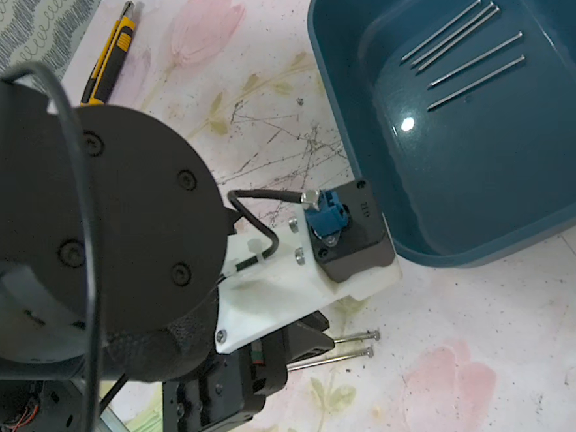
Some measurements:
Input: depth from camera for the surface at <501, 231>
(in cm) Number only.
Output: 27
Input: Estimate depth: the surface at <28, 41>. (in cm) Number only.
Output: 68
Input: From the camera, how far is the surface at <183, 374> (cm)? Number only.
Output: 22
